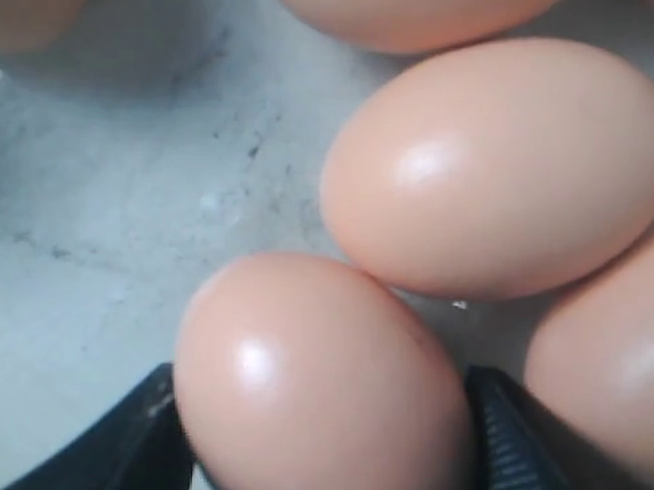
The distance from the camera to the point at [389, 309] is 9.5 cm.
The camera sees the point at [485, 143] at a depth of 9.3 cm.
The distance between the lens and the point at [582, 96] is 9.4 cm.
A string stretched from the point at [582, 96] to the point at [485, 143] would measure 1.6 cm.
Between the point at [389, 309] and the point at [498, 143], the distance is 2.8 cm.
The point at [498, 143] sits 9.3 cm from the camera.
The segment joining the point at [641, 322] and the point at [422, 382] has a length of 3.5 cm.
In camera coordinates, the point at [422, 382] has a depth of 8.9 cm.
